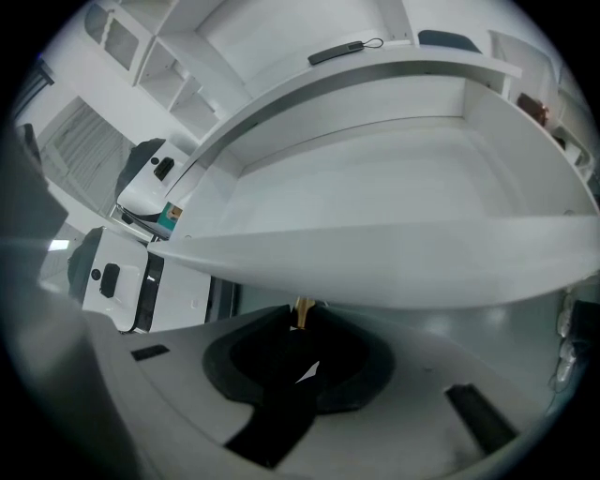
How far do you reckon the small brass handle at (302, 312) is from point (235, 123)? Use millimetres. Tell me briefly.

Going straight from the small brass handle at (302, 312) to point (235, 123) covers 278 mm.

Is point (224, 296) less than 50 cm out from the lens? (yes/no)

No.

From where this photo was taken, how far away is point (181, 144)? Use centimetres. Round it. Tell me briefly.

The z-distance from the camera to point (181, 144) is 81 cm.

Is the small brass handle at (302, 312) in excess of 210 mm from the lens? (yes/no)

No.

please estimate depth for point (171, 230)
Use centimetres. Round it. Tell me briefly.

The camera is separated from point (171, 230) by 63 cm.

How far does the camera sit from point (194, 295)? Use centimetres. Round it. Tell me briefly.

The depth of point (194, 295) is 68 cm.

